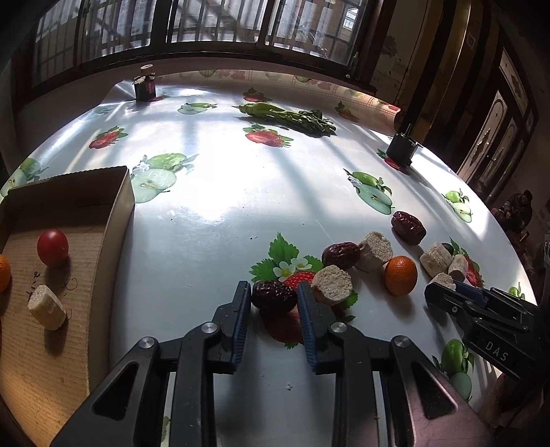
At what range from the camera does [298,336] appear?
12.0 cm

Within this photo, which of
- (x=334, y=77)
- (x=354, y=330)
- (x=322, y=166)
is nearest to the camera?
(x=354, y=330)

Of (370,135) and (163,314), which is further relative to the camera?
(370,135)

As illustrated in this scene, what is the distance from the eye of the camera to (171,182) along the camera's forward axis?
19.1 centimetres

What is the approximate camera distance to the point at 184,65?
0.794 m

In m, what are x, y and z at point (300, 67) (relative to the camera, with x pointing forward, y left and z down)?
(0.920, -0.147, -0.923)

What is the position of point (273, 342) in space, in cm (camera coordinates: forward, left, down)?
(11.5, 0.1, 6.7)

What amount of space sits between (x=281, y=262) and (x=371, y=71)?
144.1cm

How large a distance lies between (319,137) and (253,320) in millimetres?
330

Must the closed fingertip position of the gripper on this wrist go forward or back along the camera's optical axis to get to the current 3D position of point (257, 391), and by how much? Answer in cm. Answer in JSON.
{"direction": "back", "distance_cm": 3.8}

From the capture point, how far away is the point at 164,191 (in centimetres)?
18.0

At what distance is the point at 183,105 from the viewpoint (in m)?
0.364

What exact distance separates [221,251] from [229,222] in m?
0.030

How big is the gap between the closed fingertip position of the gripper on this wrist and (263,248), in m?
0.038

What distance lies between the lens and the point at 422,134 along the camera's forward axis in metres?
0.996

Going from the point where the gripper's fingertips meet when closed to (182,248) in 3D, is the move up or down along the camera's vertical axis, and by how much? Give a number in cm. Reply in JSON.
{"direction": "up", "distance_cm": 2.2}

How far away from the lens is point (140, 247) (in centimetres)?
13.7

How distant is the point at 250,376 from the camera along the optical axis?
0.098 meters

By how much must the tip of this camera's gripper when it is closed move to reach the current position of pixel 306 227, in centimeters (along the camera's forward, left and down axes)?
(5.4, -2.9, -3.8)

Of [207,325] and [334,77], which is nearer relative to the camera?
[207,325]

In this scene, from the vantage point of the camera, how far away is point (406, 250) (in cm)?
19.5

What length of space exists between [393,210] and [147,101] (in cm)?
57.1

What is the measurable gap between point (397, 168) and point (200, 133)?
0.358 meters

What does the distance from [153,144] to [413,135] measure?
1469 millimetres

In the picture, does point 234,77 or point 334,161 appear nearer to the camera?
point 334,161

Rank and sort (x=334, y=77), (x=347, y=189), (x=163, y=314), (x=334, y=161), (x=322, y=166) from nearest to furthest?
(x=163, y=314) → (x=347, y=189) → (x=322, y=166) → (x=334, y=161) → (x=334, y=77)

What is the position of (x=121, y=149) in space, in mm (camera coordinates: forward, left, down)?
(220, 210, -113)
